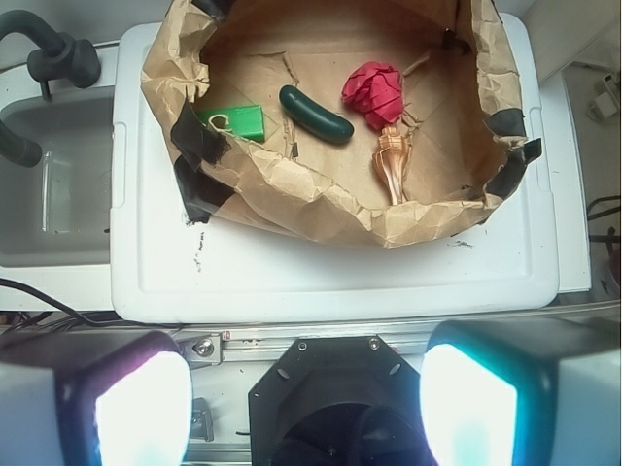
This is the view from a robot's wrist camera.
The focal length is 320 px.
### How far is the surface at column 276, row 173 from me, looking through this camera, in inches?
7.3 in.

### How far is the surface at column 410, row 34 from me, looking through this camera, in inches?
11.8 in.

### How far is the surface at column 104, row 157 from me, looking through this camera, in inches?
12.3 in.

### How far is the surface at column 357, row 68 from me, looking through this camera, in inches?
11.9 in.

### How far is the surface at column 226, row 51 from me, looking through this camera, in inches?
12.0 in.

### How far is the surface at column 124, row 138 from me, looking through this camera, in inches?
11.7 in.

